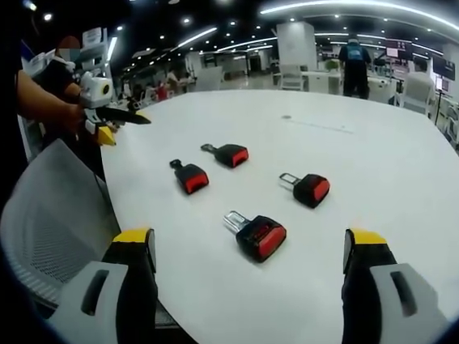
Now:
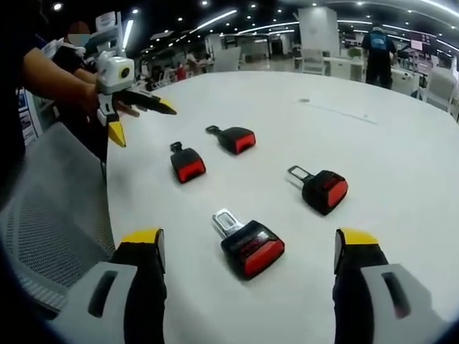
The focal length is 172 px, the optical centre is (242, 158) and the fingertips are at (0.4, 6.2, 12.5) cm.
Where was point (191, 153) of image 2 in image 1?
[193, 168]
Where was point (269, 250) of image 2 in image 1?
[277, 234]
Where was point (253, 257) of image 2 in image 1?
[265, 241]
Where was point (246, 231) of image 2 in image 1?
[255, 224]
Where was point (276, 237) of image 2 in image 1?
[280, 225]
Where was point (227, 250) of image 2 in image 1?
[241, 239]
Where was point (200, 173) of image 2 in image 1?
[204, 185]
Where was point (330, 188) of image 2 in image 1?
[315, 187]
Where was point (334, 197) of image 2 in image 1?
[319, 194]
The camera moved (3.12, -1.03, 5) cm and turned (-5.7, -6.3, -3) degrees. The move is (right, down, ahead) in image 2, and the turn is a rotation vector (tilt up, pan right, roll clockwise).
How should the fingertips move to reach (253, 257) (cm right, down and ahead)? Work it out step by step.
Match in image 1: (265, 241)
Lens distortion: too large to triangulate
Depth by eye ≈ 13.3 cm
Right of the camera ≈ 1.0 cm
Down from the camera ≈ 8.7 cm
From the fingertips = (right, down, depth) - fingertips = (1.0, 8.7, 13.3) - (0.4, 6.2, 12.5) = (0.6, 2.5, 0.8) cm
If I closed now, would that point be between the fingertips? no
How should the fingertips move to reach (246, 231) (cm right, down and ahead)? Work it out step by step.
Match in image 1: (255, 224)
Lens distortion: small
Corrected for the turn = (255, 224) rotated by (5.7, 6.3, 3) degrees = (271, 207)
Disparity in x = 271 - 246 = 25 px
Pixels from centre = 271 - 242 = 29 px
Depth = (focal length × move right - pixels from centre × move ahead) / disparity = (172 × 3.12 - 29 × 5) / 25 = (536.64 - 145) / 25 = 391.64 / 25 = 15.7 cm
Right of the camera ≈ 0.4 cm
Down from the camera ≈ 7.1 cm
From the fingertips = (right, down, depth) - fingertips = (0.4, 7.1, 15.7) - (0.4, 6.2, 12.5) = (0.0, 0.9, 3.2) cm
If I closed now, would that point be between the fingertips? no
